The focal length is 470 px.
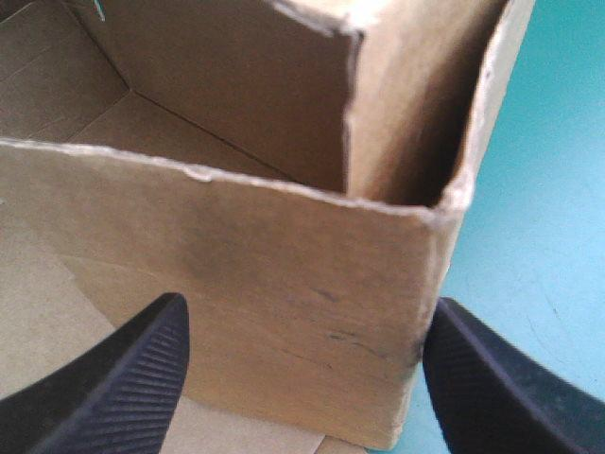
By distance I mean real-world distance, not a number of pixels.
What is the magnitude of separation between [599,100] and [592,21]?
7.7 cm

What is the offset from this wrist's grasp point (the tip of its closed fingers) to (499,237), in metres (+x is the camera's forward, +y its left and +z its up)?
(0.143, -0.110, 0.014)

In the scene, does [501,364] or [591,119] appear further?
[591,119]

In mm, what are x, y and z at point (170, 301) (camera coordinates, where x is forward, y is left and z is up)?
(111, 31, -23)

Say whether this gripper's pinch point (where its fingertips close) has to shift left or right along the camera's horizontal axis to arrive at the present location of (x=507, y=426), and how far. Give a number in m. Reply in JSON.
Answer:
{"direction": "right", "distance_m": 0.033}

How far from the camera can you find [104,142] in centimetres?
31.8

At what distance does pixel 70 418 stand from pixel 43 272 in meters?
0.25

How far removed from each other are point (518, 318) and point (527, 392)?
0.599 ft

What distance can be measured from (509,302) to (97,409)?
22.4 cm

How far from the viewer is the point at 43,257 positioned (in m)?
0.29

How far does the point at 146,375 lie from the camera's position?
9.4cm

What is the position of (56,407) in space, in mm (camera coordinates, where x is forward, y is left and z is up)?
(70, 36, -30)

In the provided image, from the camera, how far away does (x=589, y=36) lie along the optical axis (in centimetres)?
33.4

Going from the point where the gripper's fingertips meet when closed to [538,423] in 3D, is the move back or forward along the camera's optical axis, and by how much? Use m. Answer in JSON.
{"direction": "back", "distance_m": 0.054}

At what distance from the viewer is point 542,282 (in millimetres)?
249

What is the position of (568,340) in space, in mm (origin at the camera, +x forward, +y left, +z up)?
(233, -132, -67)

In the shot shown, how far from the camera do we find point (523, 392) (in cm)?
7.8

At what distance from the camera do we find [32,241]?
0.29m

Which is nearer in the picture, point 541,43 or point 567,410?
point 567,410

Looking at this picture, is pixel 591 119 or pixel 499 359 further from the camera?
pixel 591 119

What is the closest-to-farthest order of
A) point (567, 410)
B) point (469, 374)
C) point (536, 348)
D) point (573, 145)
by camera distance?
point (567, 410), point (469, 374), point (536, 348), point (573, 145)

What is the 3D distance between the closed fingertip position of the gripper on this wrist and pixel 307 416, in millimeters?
103

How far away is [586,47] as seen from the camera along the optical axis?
329mm

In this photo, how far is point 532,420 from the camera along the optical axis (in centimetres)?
7.0

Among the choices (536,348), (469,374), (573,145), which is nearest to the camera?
(469,374)

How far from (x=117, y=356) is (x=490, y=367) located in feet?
0.22

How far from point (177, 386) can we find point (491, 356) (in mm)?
71
